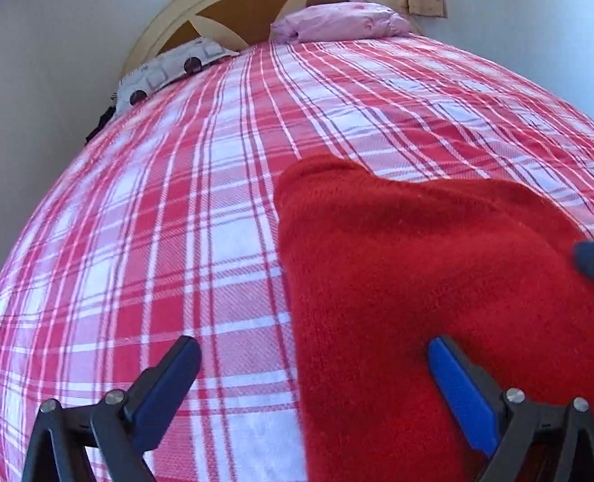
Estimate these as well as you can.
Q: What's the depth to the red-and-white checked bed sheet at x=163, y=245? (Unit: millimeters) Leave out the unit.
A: 247
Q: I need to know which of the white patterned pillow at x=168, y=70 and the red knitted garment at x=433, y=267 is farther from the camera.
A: white patterned pillow
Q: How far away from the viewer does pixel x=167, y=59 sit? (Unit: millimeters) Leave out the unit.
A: 942
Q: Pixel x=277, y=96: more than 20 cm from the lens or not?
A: yes
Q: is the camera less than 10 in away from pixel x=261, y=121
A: no
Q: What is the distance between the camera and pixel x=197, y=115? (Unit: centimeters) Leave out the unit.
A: 50.6
